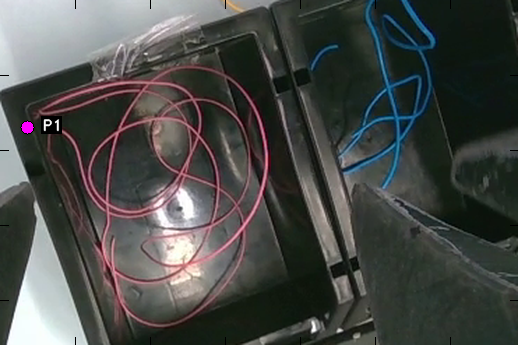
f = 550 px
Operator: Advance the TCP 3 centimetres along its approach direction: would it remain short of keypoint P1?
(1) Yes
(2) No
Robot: (1) Yes
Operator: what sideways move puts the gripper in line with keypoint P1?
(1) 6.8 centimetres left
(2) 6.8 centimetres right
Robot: (1) 6.8 centimetres left
